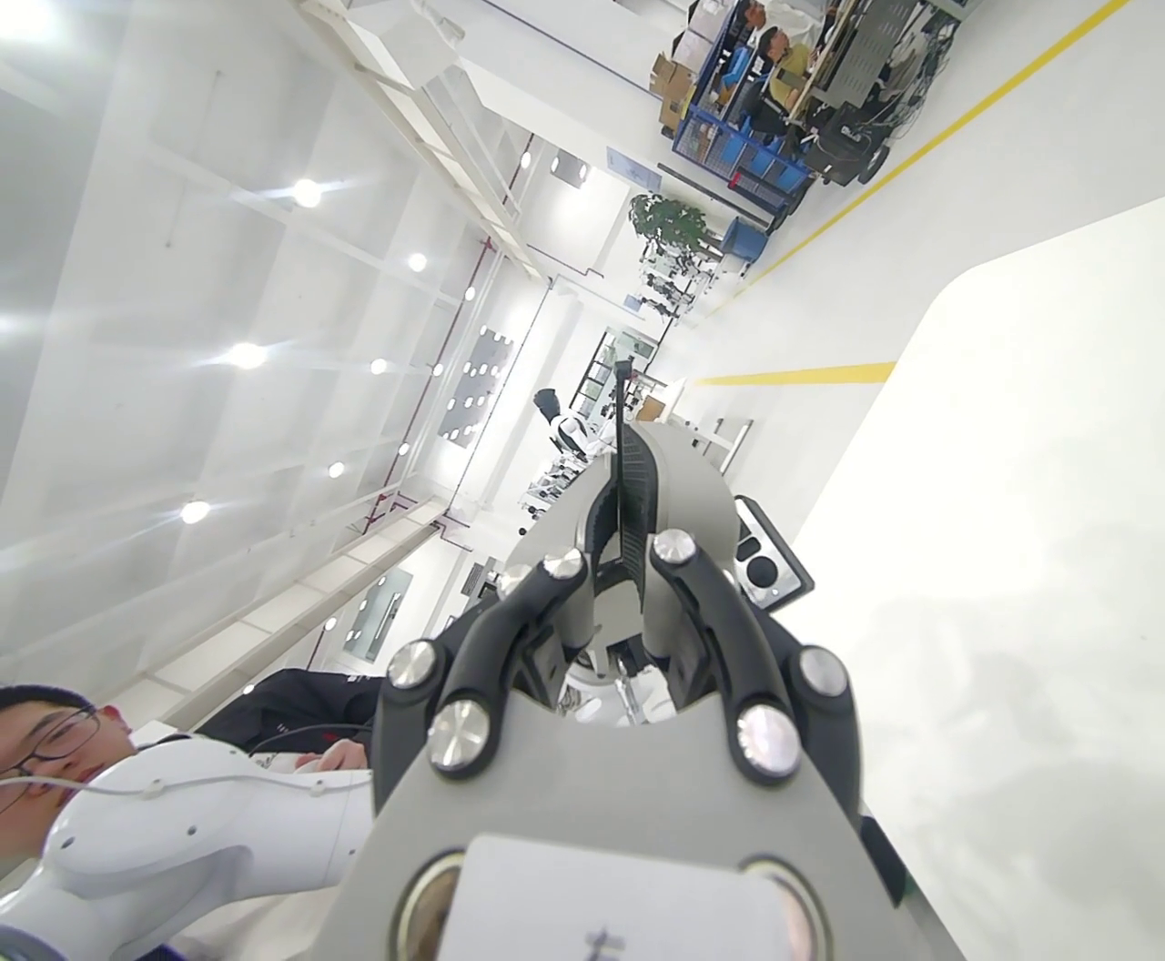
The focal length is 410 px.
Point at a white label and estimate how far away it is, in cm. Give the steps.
Pixel: (528, 899)
Endpoints: (454, 898), (780, 898)
Size in pixels = 780 - 454 = 326 px
True size ≈ 3.6 cm
Depth = focal length × true size / size in pixels = 410 × 3.6 / 326 = 4.5 cm
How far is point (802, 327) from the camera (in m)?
2.909
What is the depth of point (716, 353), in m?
4.835
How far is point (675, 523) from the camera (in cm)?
9.8
